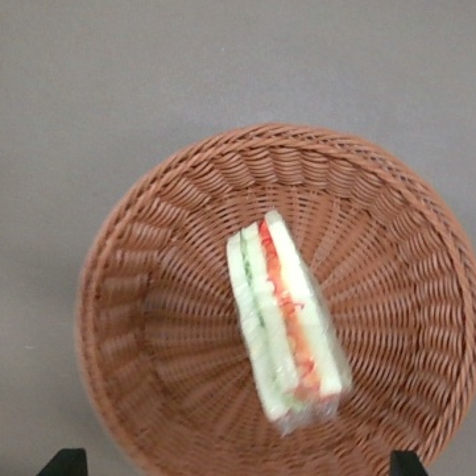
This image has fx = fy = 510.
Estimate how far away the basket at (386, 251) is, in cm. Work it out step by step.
True size ≈ 28.7 cm
Edges: (118, 441), (443, 205)
Apparent size = sqrt((443 - 118)^2 + (441 - 205)^2) = 402 px
Depth = focal length * true size / apparent size = 510 * 28.7 / 402 = 36.4 cm
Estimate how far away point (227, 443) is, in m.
0.421
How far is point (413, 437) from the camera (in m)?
0.383
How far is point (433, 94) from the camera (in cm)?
39.0
